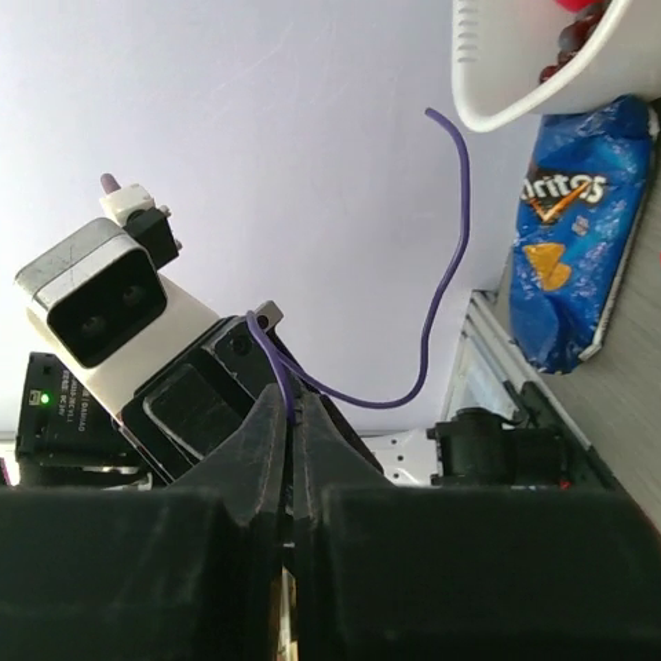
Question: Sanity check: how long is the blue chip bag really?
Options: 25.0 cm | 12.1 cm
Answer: 25.0 cm

